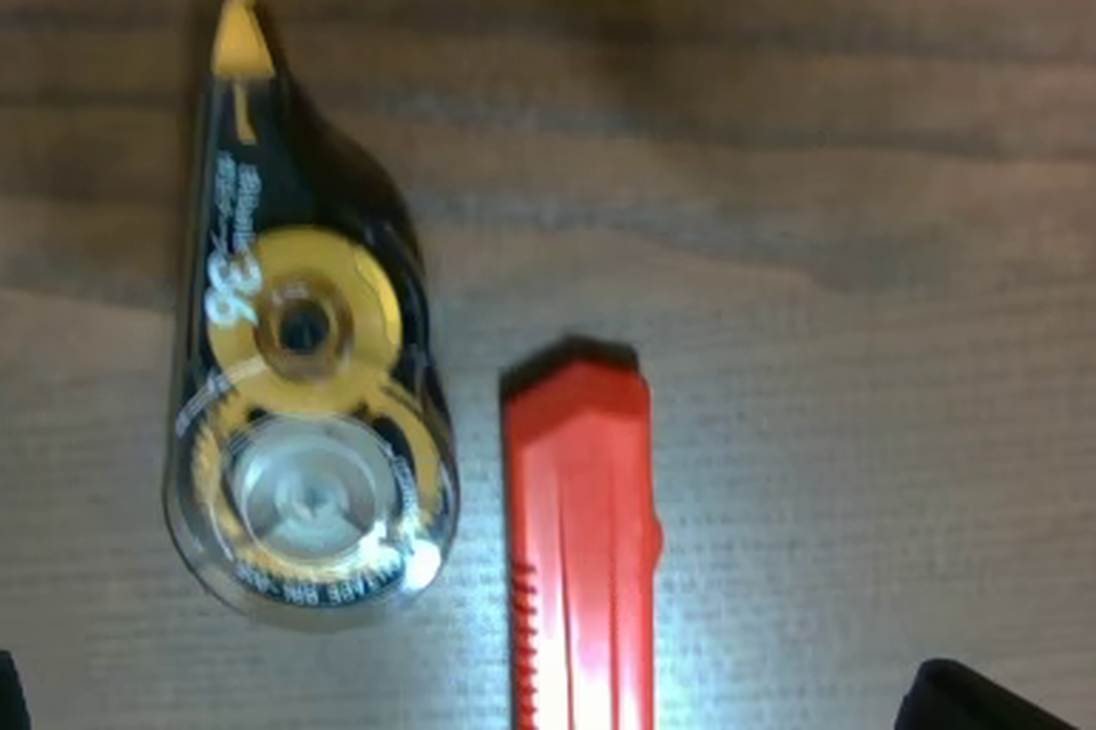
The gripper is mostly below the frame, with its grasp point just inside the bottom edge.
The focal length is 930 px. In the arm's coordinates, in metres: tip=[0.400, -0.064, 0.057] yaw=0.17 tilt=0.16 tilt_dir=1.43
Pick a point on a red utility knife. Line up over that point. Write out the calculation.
Red utility knife: pixel (577, 418)
Where the gripper would land: (432, 480)
Gap right in the picture ≈ 0.023 m
Gap up in the picture ≈ 0.011 m
Picture right, in the arm's axes = (cos(yaw), sin(yaw)) = (cos(0.17), sin(0.17)) = (0.986, 0.169)
Picture up, in the arm's axes = (-sin(yaw), cos(yaw)) = (-0.169, 0.986)
Move = gap right · picture right + gap up · picture up = 0.023 · (0.986, 0.169) + 0.011 · (-0.169, 0.986) = (0.021, 0.015) m
Goal = tip + move = (0.400, -0.064) + (0.021, 0.015) = (0.421, -0.049) m
Distance to move = √(0.021² + 0.015²) = 0.026 m
Already lined up (within 0.02 m)? 0.026 ≥ 0.02, so no
